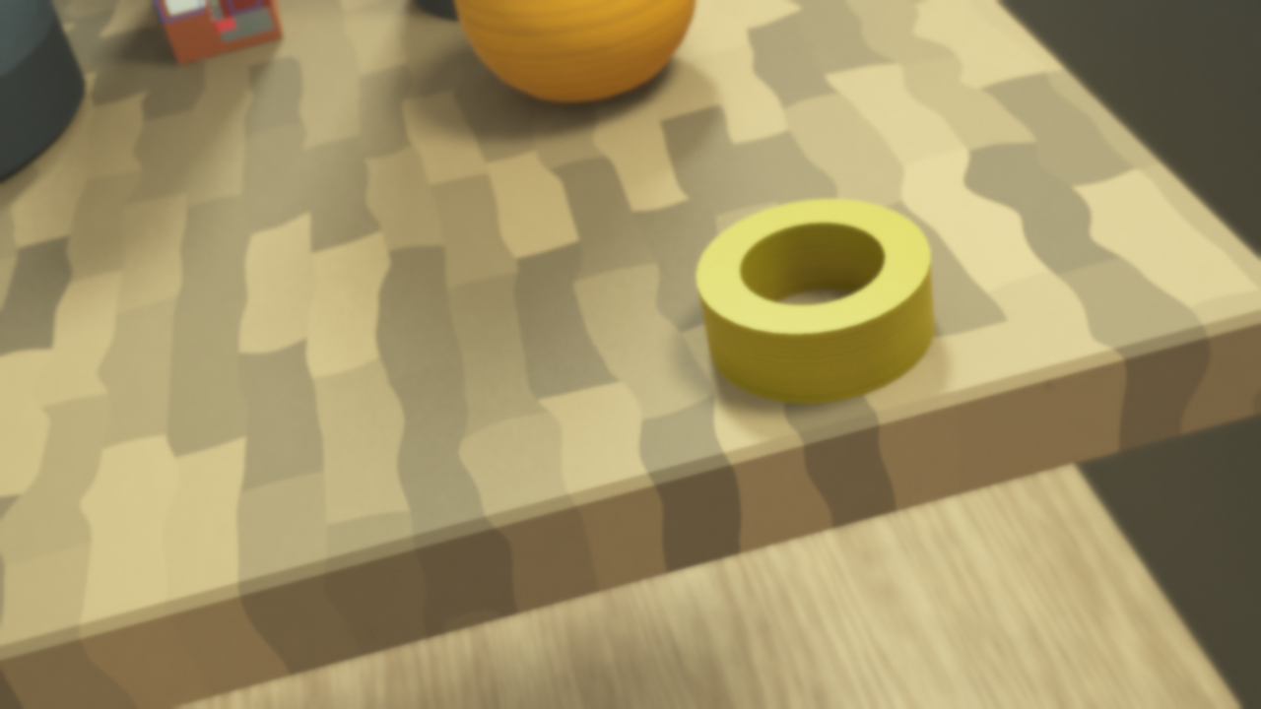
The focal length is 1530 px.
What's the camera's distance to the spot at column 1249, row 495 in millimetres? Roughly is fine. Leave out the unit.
1018
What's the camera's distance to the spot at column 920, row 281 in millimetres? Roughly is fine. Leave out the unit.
323
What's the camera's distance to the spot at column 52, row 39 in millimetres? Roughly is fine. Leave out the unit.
491
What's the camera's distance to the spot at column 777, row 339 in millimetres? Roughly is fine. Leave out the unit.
318
